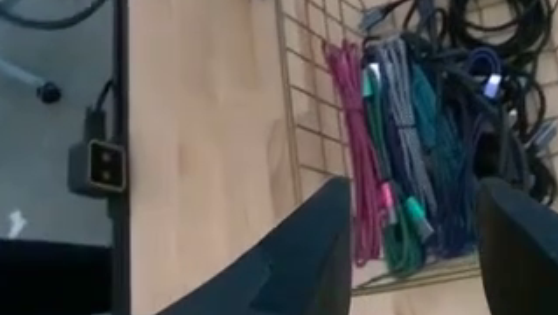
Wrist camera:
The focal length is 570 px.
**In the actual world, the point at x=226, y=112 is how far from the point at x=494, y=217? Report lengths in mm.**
Approximately 484 millimetres.

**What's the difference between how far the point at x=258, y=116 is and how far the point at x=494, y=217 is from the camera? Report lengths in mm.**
Approximately 457 millimetres.

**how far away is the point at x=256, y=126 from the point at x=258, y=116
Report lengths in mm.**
Approximately 10 millimetres.

